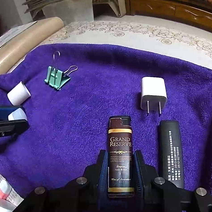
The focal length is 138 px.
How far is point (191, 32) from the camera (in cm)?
119.1
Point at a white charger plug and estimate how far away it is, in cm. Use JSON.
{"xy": [153, 94], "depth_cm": 13.4}
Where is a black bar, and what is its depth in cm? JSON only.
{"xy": [170, 153], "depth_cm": 11.7}
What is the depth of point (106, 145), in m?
0.136
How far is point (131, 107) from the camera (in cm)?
15.9
